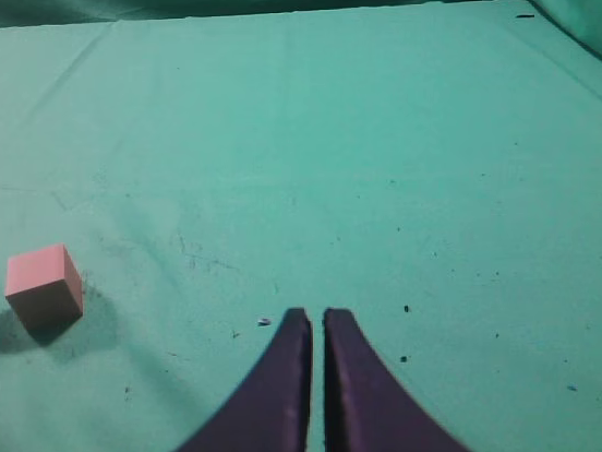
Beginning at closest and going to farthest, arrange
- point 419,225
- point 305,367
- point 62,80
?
point 305,367
point 419,225
point 62,80

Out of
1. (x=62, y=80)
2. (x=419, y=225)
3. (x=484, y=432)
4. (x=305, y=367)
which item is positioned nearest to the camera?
(x=305, y=367)

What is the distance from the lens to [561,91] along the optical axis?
0.408 metres

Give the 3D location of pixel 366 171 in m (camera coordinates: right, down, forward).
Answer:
(0.044, -0.036, 0.356)

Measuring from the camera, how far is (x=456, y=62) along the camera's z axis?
1.506 feet

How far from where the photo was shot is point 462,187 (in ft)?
1.098

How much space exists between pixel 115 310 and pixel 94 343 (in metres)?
0.020

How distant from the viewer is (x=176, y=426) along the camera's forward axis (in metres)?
0.237

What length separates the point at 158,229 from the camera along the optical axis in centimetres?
33.3

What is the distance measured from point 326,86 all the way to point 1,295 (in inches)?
11.11

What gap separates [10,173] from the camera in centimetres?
39.4

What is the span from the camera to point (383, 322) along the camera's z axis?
0.264m

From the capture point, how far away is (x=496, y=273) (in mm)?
281

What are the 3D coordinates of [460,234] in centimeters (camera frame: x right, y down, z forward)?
(9.1, 0.5, 30.4)

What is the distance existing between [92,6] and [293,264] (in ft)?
1.501

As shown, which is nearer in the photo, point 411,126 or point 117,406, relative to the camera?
point 117,406

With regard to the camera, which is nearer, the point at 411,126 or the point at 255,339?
the point at 255,339

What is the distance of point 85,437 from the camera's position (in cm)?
23.7

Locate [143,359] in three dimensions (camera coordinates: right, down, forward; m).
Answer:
(-0.075, 0.064, 0.264)

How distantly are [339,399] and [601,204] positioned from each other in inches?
11.27

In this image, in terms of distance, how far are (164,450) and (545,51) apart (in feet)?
1.408
